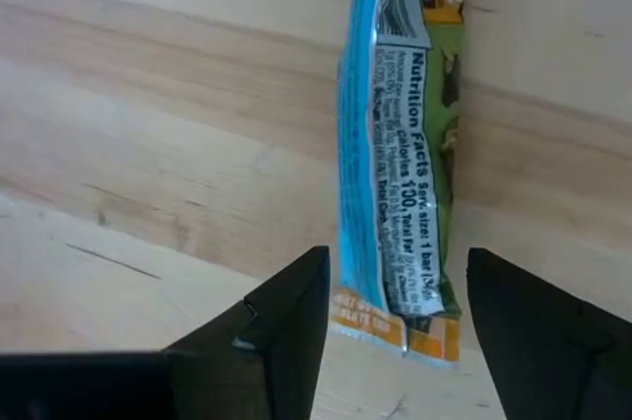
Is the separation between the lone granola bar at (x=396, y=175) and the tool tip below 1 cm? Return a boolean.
False

